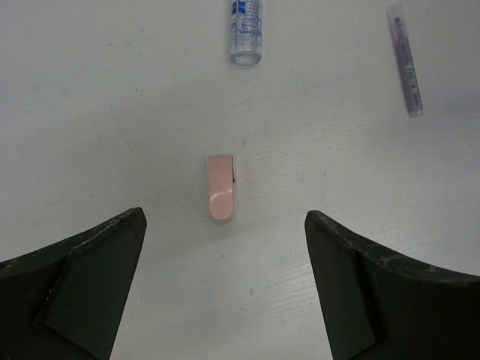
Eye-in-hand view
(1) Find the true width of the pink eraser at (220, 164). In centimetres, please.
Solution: 2.2 centimetres
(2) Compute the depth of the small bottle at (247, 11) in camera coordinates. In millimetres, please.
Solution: 293 millimetres
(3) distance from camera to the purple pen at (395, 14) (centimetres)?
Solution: 31.1 centimetres
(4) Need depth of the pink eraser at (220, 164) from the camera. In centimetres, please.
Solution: 27.2 centimetres
